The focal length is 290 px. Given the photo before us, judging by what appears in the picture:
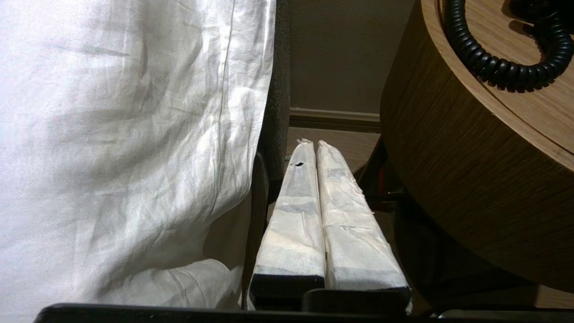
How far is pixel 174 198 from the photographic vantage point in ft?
0.589

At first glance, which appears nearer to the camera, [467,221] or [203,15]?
[203,15]

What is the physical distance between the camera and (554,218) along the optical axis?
0.220 metres

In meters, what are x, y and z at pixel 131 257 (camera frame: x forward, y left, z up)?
(0.152, 0.083, -0.048)

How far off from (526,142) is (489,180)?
0.054 metres

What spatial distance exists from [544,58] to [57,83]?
0.339 metres

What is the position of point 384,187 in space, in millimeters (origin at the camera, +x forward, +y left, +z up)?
(918, -302, -64)

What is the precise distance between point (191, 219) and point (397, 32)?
0.712 metres

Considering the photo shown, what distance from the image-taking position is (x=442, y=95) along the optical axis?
9.76 inches

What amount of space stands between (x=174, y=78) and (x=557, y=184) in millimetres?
273

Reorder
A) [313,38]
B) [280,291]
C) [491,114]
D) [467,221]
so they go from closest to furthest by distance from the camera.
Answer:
[280,291] < [491,114] < [467,221] < [313,38]

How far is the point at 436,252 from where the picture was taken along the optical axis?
2.399 ft

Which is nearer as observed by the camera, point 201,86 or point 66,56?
point 66,56

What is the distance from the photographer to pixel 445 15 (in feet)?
0.829

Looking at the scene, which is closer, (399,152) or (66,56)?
(66,56)

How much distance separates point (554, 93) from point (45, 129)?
32.9 centimetres

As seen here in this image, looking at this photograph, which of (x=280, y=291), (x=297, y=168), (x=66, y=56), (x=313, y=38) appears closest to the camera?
(x=280, y=291)

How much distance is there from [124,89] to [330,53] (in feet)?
2.323

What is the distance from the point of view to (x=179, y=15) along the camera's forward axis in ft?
0.677

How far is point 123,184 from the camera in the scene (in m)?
0.157

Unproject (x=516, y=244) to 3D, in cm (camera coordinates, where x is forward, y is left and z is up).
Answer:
(27.1, -21.4, -7.3)

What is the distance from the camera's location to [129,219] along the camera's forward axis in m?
0.156

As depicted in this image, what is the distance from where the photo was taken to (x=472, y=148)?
24.0cm
